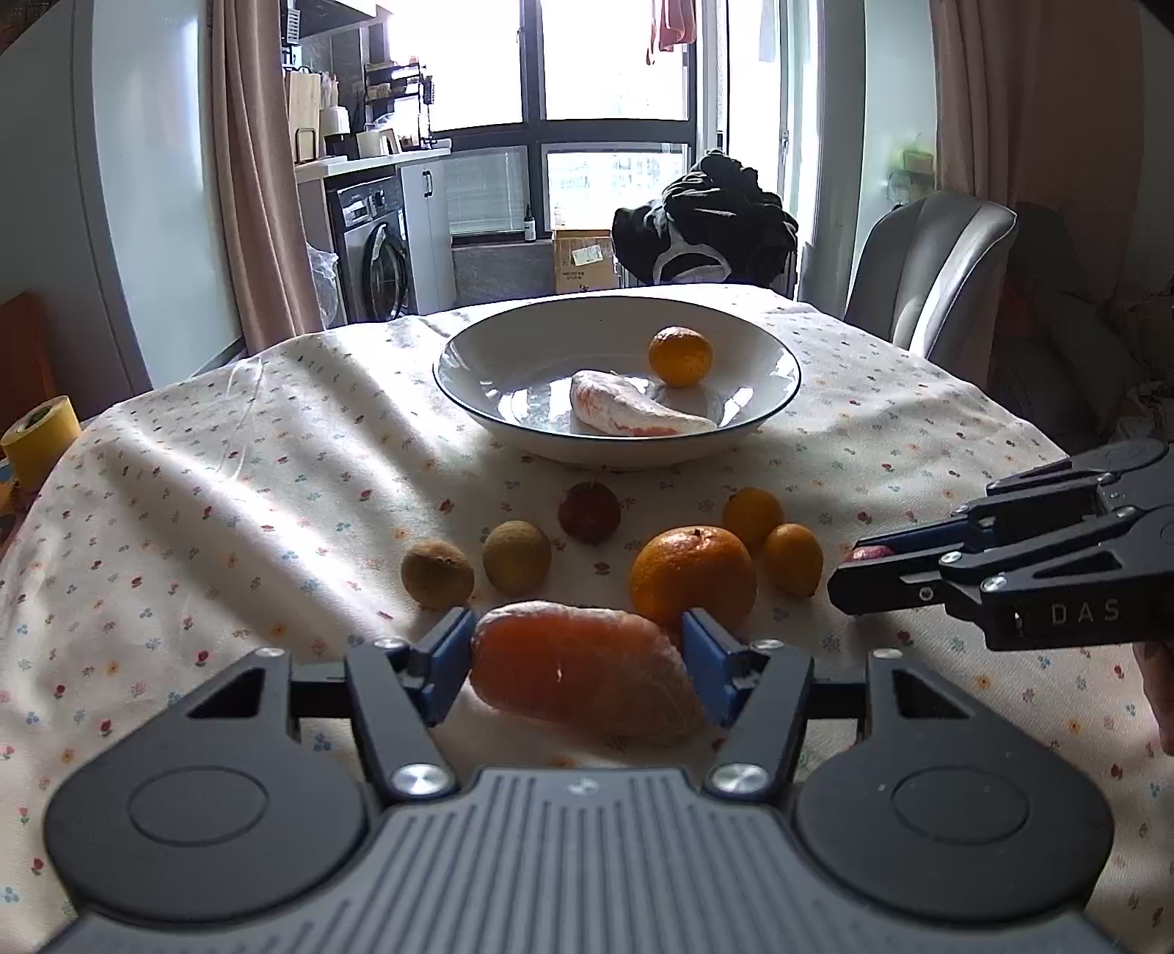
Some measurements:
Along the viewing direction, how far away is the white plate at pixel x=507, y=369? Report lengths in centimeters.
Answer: 34 cm
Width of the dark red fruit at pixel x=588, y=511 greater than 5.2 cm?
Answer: no
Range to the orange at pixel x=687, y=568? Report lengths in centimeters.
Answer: 18 cm
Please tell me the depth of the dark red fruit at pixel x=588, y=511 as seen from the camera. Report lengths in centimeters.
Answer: 23 cm
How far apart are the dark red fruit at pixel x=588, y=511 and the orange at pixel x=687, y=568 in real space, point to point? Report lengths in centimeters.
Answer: 6 cm
